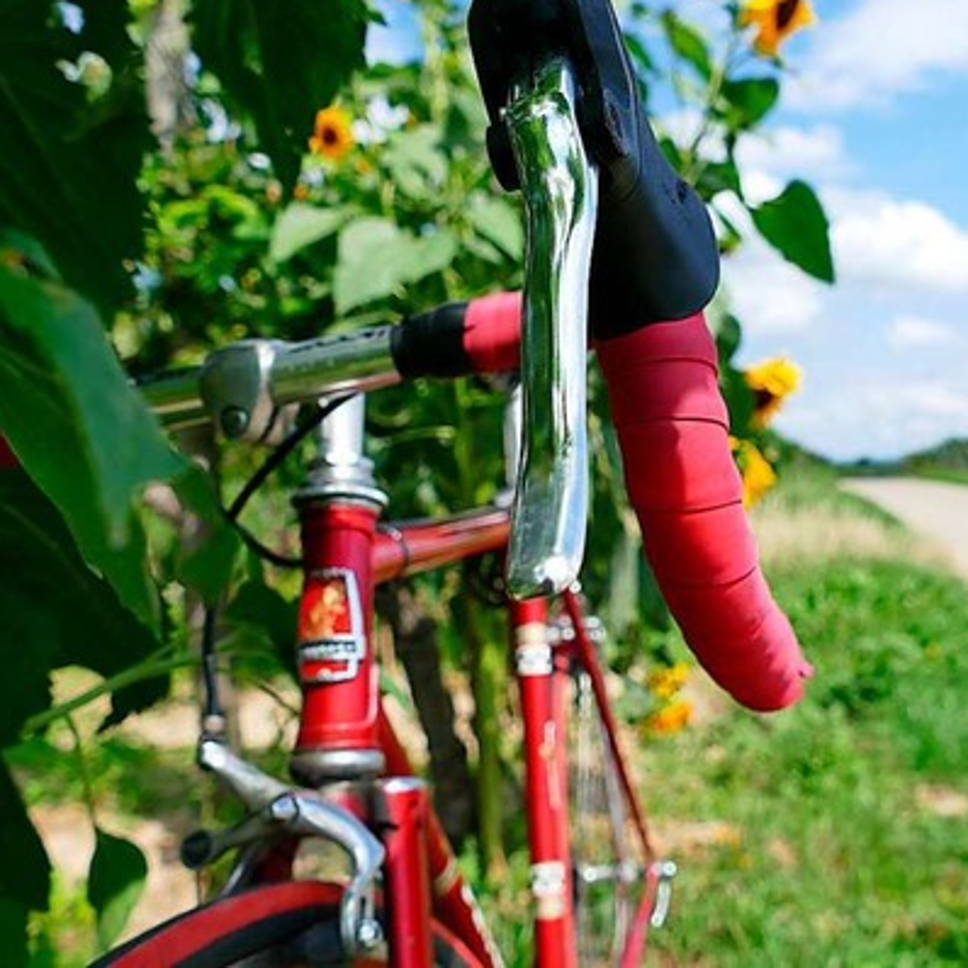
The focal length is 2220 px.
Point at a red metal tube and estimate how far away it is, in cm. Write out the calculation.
Pixel: (439, 541)
Opposite edges: (373, 560), (509, 521)
Size in pixels = √((509 - 373)² + (560 - 521)²) = 141 px
Physical size ≈ 7.5 cm
Depth = focal length × physical size / size in pixels = 2220 × 7.5 / 141 = 118.1 cm
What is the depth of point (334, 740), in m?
0.924
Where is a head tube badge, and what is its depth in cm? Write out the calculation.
Pixel: (331, 628)
Opposite edges: (329, 682), (334, 570)
Size in pixels = √((334 - 329)² + (682 - 570)²) = 112 px
Physical size ≈ 4.7 cm
Depth = focal length × physical size / size in pixels = 2220 × 4.7 / 112 = 93.2 cm
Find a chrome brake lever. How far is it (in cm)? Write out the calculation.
Pixel: (553, 331)
Opposite edges: (548, 594), (553, 59)
Size in pixels = √((553 - 548)² + (594 - 59)²) = 535 px
Physical size ≈ 13.7 cm
Depth = focal length × physical size / size in pixels = 2220 × 13.7 / 535 = 56.8 cm
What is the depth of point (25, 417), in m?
0.487
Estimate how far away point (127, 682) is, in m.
0.976
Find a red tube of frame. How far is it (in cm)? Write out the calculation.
Pixel: (336, 631)
Opposite edges: (336, 502), (336, 752)
Size in pixels = 752 - 502 = 250 px
Physical size ≈ 10.6 cm
Depth = focal length × physical size / size in pixels = 2220 × 10.6 / 250 = 94.1 cm
